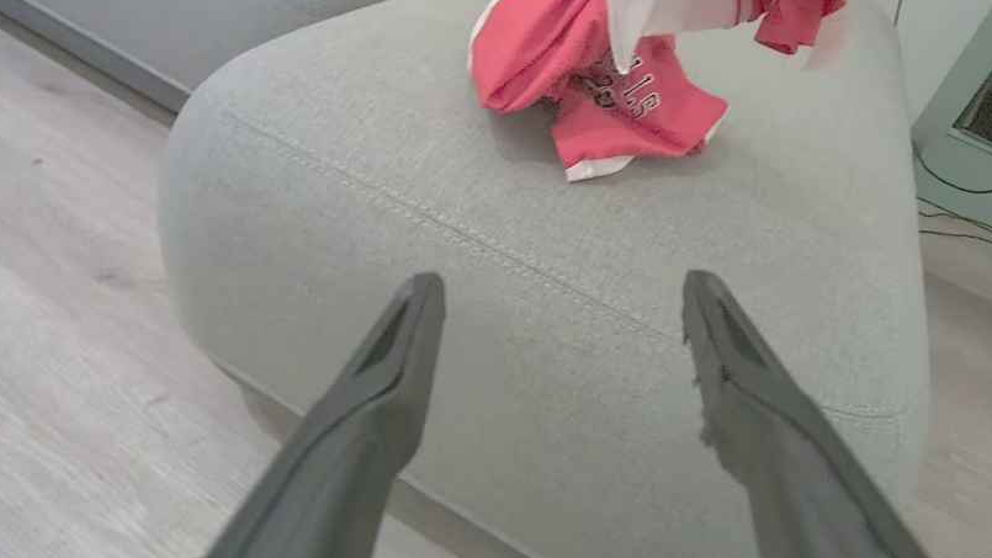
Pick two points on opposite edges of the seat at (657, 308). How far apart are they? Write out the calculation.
Physical size ≈ 53.5 cm
Edges: (161, 253), (927, 338)
Size in pixels = √((927 - 161)² + (338 - 253)²) = 771 px
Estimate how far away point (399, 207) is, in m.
0.36
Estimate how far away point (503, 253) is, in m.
0.34
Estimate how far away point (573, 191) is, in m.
0.37
